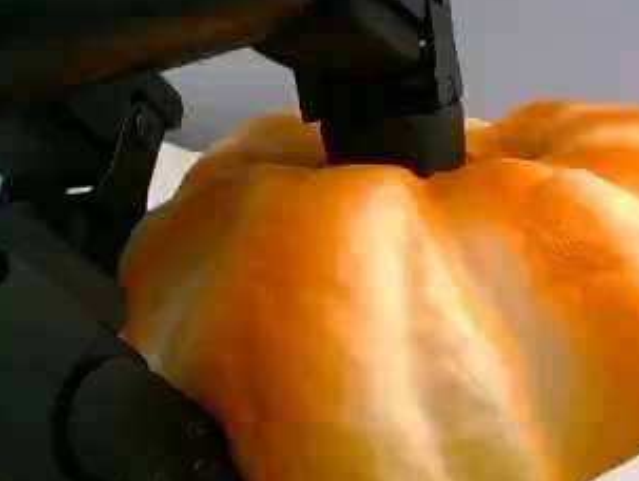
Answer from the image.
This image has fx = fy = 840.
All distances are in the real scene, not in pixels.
how far away is point (x=420, y=344) from point (x=616, y=87)
37.9 centimetres
Measure how far point (x=53, y=389) and point (x=543, y=95) are from each other.
39.4 centimetres
Tell me if point (x=62, y=376) is nearer to the camera than 23 centimetres. Write 1 for yes and 0 for no.
1
Could you tell me how far apart point (x=62, y=376) and point (x=76, y=376) really are?
0.2 centimetres
From this vantage point, how far off is point (x=543, y=95)?
44.4 centimetres
